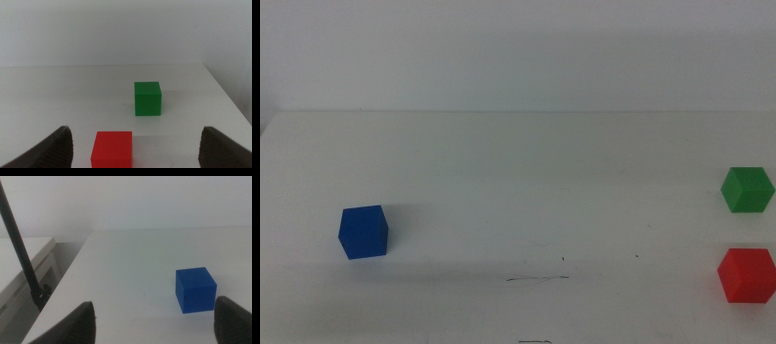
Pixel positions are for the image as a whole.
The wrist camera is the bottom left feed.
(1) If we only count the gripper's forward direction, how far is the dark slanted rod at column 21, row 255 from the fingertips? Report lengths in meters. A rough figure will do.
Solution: 0.31
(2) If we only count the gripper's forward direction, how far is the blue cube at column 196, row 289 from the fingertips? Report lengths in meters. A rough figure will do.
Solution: 0.17
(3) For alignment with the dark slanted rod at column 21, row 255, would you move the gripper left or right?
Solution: left
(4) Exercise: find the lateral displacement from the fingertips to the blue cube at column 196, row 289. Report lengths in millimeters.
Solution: right by 64
